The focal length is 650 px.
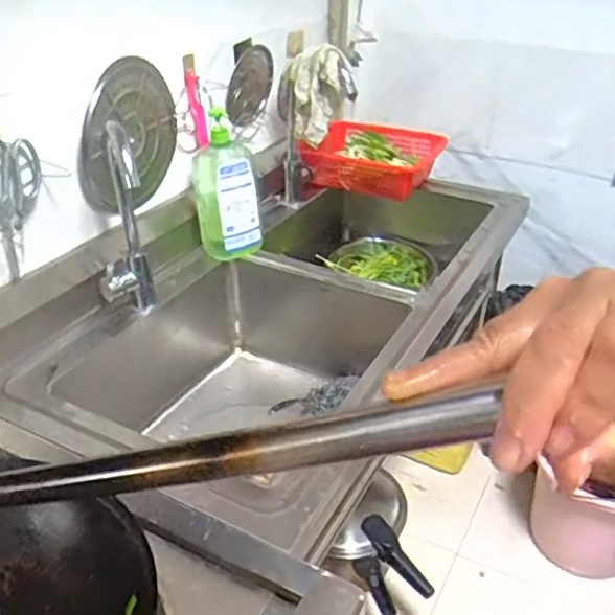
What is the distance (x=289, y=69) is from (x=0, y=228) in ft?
2.327

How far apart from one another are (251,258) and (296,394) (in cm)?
28.8

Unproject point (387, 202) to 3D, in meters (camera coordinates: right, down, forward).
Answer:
(0.198, -0.260, 1.616)

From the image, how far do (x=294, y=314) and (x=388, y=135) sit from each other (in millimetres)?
560

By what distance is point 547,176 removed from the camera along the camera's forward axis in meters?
1.661

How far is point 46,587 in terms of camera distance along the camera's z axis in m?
0.682

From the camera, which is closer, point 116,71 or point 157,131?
point 116,71

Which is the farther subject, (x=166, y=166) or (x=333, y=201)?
(x=333, y=201)

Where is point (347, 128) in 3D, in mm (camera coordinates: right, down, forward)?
(106, -471, 1714)

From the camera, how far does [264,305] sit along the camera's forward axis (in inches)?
53.98

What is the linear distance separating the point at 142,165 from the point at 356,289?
1.509 ft

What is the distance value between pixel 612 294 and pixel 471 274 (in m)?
1.073

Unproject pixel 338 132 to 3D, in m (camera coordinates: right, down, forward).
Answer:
(0.083, -0.469, 1.748)

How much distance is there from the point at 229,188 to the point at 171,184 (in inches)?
5.47

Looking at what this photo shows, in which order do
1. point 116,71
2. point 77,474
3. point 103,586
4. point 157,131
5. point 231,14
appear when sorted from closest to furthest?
1. point 77,474
2. point 103,586
3. point 116,71
4. point 157,131
5. point 231,14

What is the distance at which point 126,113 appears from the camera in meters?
1.124

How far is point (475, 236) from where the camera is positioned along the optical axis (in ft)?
4.517

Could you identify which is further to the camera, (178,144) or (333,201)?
(333,201)

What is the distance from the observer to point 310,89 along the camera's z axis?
133.3 cm

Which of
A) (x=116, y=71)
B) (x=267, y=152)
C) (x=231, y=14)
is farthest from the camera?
(x=267, y=152)

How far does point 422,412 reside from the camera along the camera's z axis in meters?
0.259

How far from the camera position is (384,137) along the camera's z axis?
5.274 feet

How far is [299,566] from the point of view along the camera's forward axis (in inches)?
28.15
